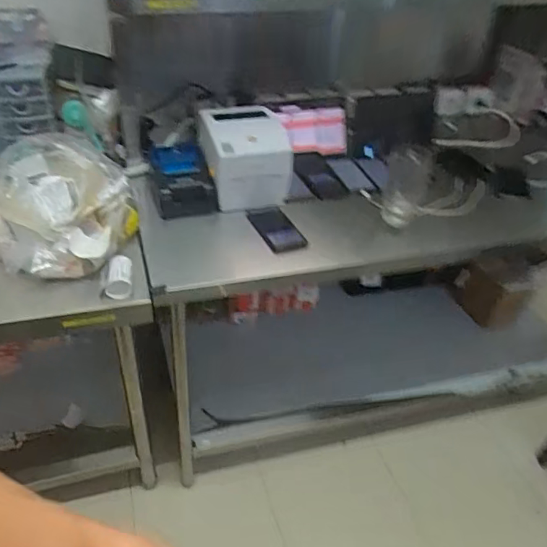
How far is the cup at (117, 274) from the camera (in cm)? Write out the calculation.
Endpoints: (117, 255), (117, 300)
Actual size: about 8.8 cm
Size in the image = 300 - 255 = 45 px
Focal length: about 490 px
Depth = focal length * actual size / size in the image = 490 * 8.8 / 45 = 95.8 cm
